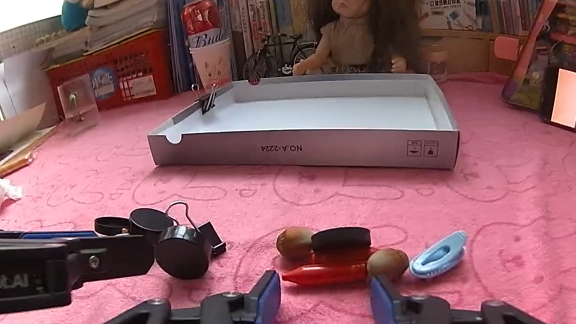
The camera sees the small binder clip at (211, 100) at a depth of 44 centimeters.
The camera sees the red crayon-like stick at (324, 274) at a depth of 18 centimeters.
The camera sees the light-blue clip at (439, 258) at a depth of 18 centimeters.
